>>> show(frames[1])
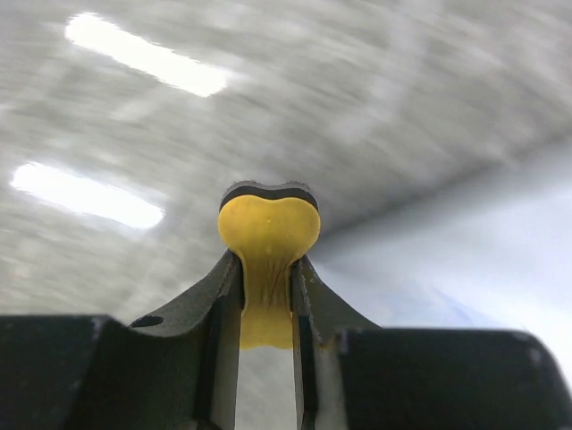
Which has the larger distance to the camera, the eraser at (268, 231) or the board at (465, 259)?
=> That's the board.
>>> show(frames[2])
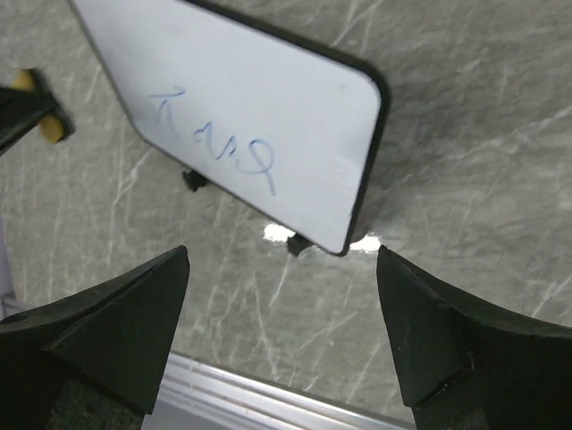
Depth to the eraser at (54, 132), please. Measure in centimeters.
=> Approximately 36.4 centimetres.
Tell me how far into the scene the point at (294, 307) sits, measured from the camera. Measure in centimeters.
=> Estimated at 40.9 centimetres.
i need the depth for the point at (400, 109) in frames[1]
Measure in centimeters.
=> Estimated at 25.0 centimetres.
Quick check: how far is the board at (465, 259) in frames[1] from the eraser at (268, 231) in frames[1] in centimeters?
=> Around 23.9 centimetres, point to point.
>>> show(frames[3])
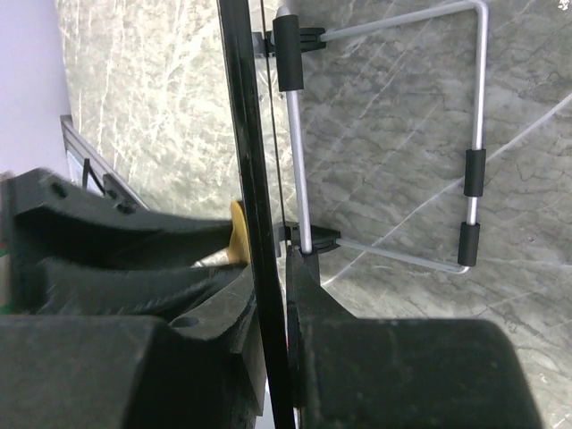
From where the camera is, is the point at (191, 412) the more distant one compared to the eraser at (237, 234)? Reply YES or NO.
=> NO
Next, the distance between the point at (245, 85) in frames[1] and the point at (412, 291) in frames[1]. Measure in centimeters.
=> About 21.3 centimetres, straight-line.
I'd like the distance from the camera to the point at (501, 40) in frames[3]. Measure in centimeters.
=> The depth is 17.4 centimetres.
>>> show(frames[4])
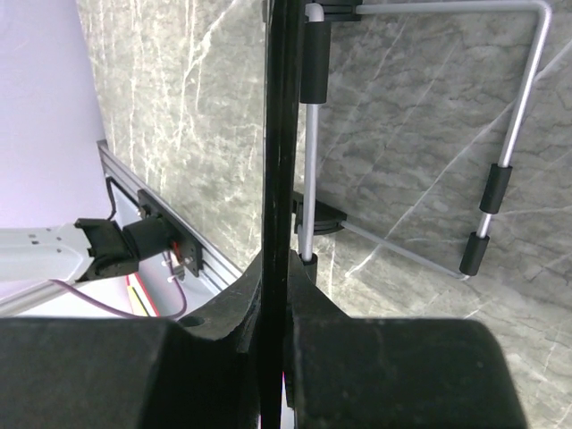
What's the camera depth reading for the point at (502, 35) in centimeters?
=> Close to 16.8 centimetres.
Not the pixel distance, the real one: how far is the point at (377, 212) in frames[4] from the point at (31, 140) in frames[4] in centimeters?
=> About 68.5 centimetres apart.
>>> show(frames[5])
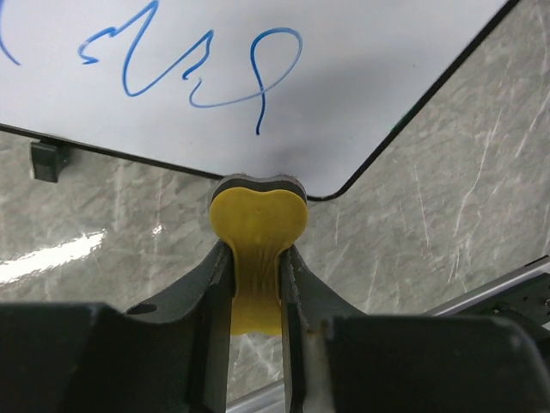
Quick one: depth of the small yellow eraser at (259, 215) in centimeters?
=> I'd say 12.2 centimetres.
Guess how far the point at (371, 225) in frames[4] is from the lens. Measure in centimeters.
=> Depth: 26.9 centimetres.
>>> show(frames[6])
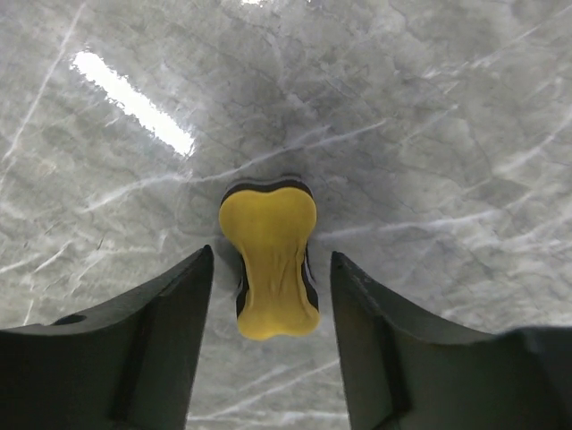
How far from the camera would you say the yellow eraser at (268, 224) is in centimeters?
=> Maybe 13.6 centimetres.
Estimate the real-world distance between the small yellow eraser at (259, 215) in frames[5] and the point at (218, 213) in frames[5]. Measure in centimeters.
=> About 1.5 centimetres apart.
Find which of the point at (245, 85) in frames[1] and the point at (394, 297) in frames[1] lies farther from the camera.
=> Probably the point at (394, 297) in frames[1].
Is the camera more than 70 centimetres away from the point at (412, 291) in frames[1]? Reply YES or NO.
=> NO
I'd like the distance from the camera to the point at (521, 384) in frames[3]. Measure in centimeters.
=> Somewhere near 3.0 centimetres.
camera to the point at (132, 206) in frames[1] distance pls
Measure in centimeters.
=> 23.7 centimetres, roughly.
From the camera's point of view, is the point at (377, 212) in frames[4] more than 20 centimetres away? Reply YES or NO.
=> YES
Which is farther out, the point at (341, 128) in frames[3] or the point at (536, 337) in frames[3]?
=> I think the point at (341, 128) in frames[3].
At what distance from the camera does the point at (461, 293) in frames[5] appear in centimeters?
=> 37.7 centimetres.
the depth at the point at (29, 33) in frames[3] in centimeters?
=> Somewhere near 57.8 centimetres.
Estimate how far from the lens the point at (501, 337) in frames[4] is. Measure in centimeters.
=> Somewhere near 22.1 centimetres.
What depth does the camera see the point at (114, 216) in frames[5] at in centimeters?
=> Roughly 24.6 centimetres from the viewpoint.
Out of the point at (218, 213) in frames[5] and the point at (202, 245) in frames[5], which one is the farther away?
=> Looks like the point at (202, 245) in frames[5].
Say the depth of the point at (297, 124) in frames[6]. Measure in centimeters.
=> The point at (297, 124) in frames[6] sits about 13.8 centimetres away.
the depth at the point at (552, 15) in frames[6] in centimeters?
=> 12.4 centimetres.
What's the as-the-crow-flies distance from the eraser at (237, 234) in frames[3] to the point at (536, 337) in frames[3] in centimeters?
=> 18.5 centimetres or so.
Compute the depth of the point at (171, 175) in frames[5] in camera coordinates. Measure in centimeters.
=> About 25.0 centimetres.
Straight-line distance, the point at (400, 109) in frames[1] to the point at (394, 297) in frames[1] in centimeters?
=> Straight line: 15.3 centimetres.
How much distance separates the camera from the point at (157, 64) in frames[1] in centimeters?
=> Its depth is about 21.5 centimetres.
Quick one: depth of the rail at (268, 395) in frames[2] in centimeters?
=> Approximately 45.3 centimetres.
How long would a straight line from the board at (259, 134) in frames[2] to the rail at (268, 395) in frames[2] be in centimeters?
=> It's about 34.7 centimetres.
